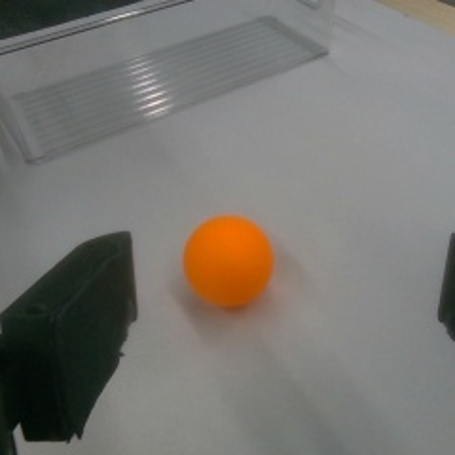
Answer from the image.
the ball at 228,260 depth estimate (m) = 0.170
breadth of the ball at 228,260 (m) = 0.038
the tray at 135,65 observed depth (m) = 0.328
